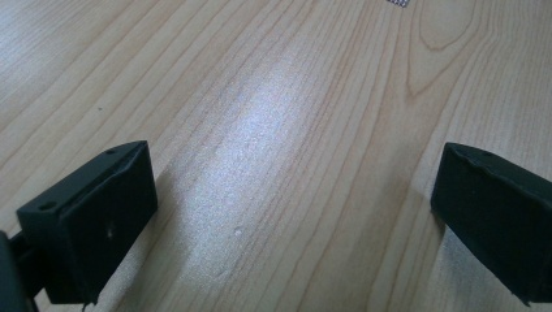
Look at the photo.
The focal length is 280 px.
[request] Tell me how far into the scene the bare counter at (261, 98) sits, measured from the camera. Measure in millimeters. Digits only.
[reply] 111
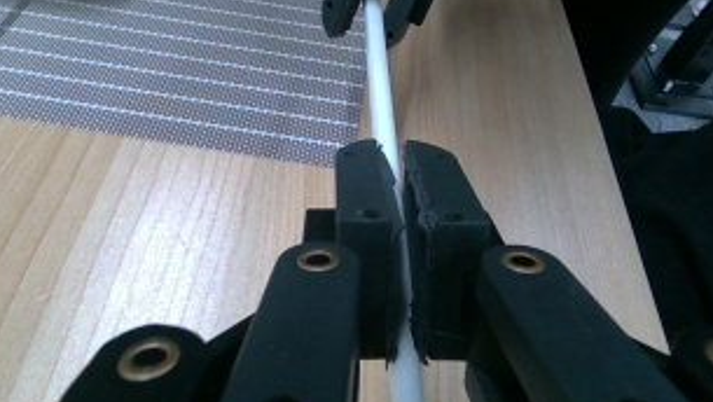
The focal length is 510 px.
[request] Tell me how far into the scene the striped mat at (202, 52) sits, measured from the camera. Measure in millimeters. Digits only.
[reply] 231
